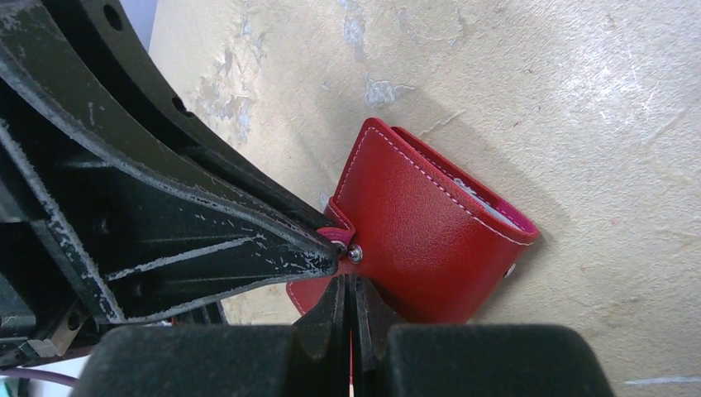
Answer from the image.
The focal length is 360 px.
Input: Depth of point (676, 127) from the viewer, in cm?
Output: The camera is 9.3 centimetres from point (676, 127).
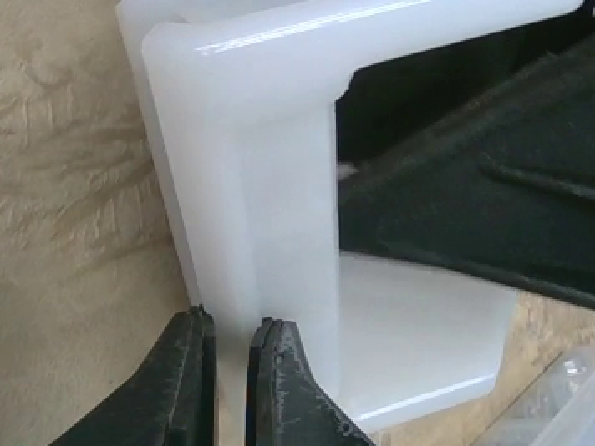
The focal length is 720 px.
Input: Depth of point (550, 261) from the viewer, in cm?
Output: The camera is 15.6 centimetres from point (550, 261).
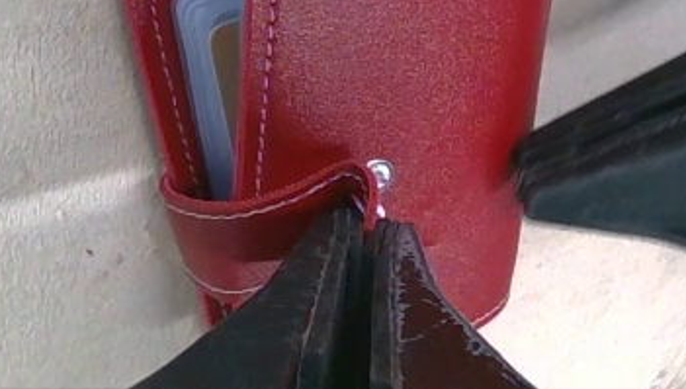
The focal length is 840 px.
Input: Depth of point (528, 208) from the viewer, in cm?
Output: The camera is 16.8 centimetres from point (528, 208).
